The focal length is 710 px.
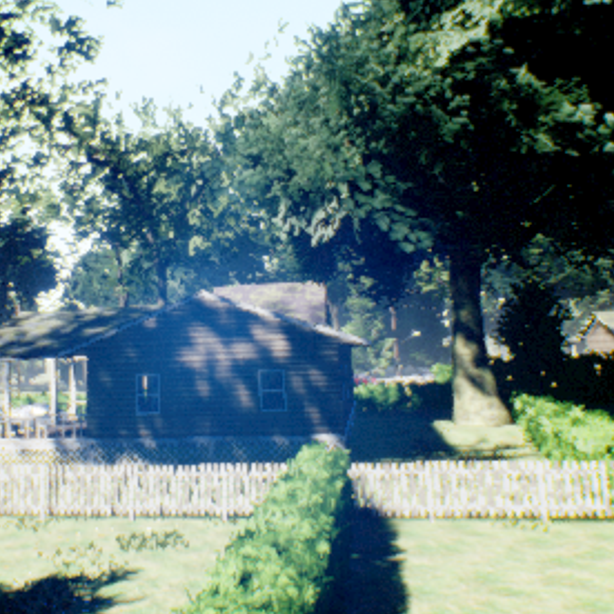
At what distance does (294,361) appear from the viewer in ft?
91.8

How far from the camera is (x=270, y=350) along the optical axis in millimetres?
28074

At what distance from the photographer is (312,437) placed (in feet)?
90.7

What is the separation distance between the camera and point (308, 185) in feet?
106

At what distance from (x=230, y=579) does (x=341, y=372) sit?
22178 mm

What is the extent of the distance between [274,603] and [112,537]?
35.7ft

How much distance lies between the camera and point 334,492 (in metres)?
13.3

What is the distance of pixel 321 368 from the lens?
91.5 feet

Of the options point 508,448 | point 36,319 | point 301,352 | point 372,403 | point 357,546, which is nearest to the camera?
point 357,546

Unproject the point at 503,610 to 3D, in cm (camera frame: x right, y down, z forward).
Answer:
(293, 465, 1212)

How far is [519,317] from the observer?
165 feet

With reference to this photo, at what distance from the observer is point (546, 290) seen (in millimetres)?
50138

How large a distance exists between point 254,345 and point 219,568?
20.3 meters

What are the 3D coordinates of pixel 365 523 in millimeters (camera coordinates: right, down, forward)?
(1261, 5111, 17993)

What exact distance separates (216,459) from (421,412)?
78.5 feet

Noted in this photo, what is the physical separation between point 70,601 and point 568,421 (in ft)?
45.7

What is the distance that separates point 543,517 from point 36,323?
2350cm

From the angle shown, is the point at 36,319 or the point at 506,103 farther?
the point at 36,319

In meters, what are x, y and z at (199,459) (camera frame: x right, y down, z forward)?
(-4.37, 5.86, 28.12)

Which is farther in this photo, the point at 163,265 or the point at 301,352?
the point at 163,265

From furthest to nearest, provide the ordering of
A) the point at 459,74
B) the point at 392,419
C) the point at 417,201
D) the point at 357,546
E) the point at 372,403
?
the point at 372,403
the point at 392,419
the point at 417,201
the point at 459,74
the point at 357,546

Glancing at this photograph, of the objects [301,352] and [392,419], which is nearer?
[301,352]

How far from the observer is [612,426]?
1818cm
